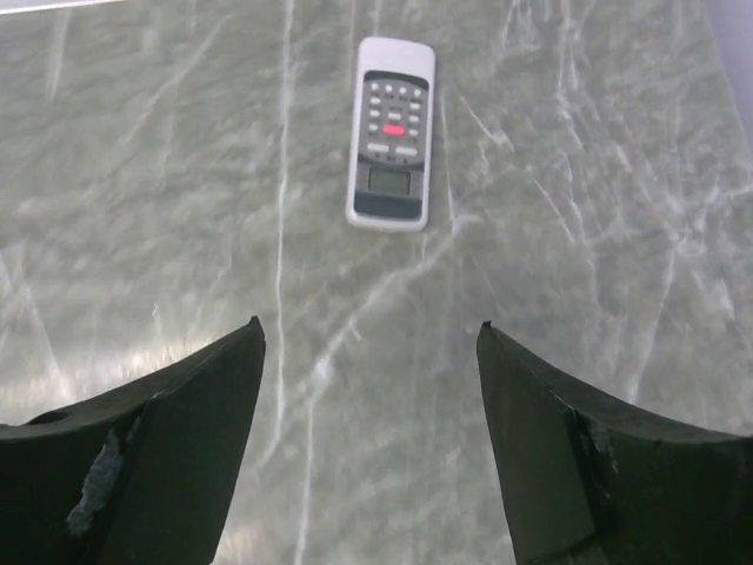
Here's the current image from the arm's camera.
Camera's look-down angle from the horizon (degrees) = 80
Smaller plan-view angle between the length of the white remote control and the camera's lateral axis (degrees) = 87
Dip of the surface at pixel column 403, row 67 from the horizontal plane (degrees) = 3
